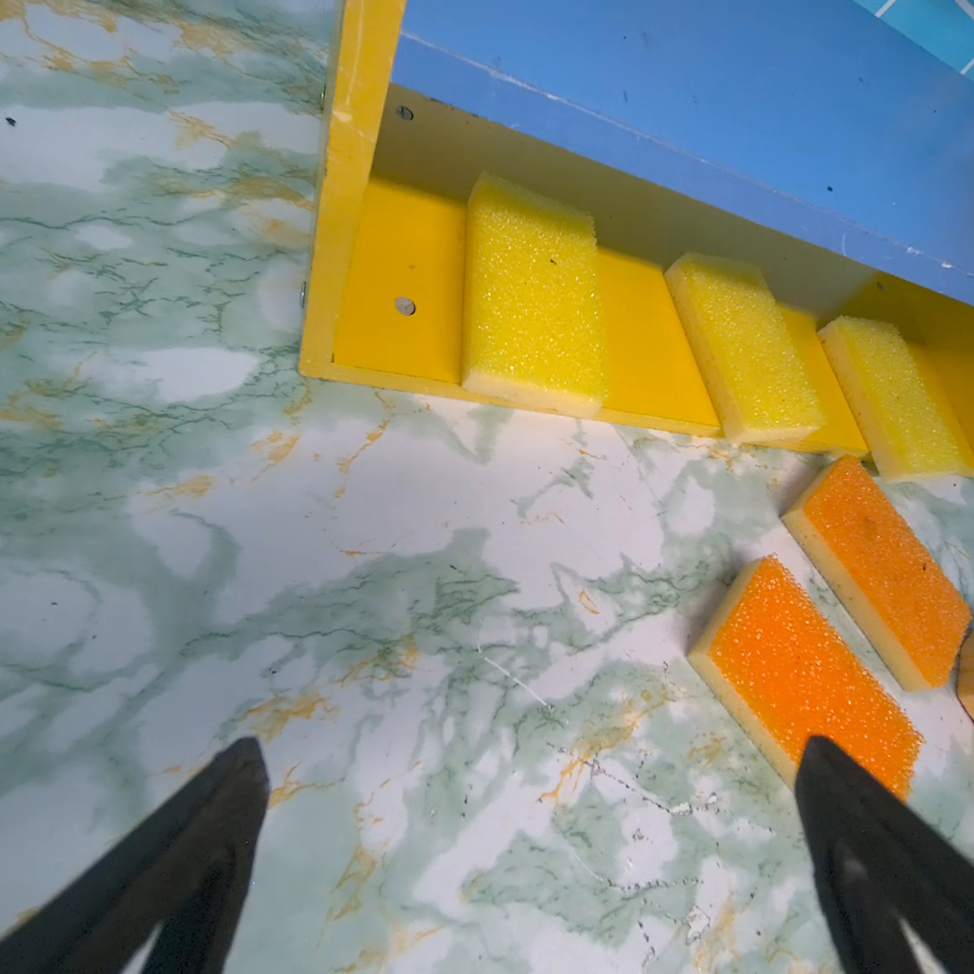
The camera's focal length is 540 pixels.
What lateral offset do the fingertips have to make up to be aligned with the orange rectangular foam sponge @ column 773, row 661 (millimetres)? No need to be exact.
121 millimeters right
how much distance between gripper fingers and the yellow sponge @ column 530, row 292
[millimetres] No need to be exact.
215 millimeters
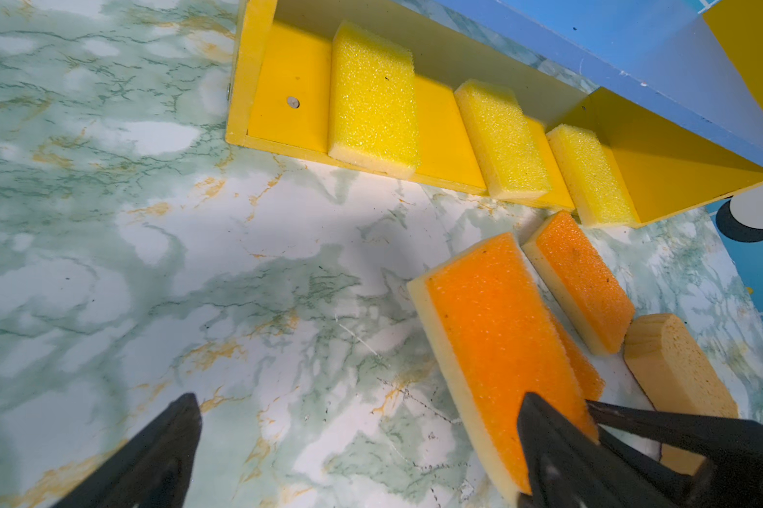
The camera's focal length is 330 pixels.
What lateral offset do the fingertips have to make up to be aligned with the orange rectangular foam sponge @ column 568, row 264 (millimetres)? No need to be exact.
205 millimeters right
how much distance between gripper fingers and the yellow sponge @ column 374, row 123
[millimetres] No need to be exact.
194 millimeters
